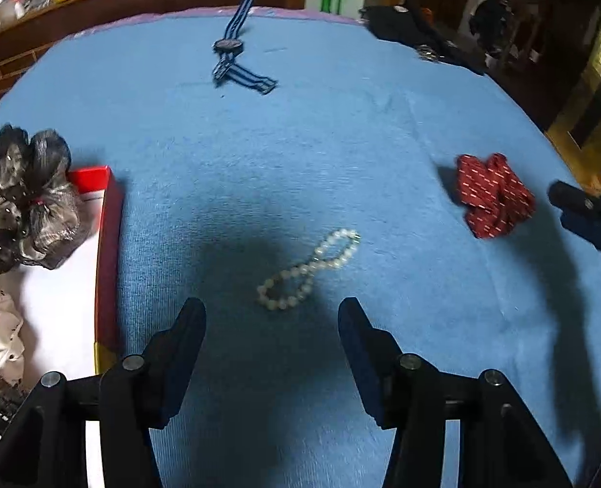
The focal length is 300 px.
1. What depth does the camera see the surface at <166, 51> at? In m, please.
0.31 m.
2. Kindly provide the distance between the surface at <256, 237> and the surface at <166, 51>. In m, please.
0.32 m.
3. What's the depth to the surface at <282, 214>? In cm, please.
19 cm.
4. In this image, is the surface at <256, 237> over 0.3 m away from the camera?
Nope.
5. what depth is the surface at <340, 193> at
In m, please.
0.21 m.
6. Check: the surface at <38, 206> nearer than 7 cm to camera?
Nope.
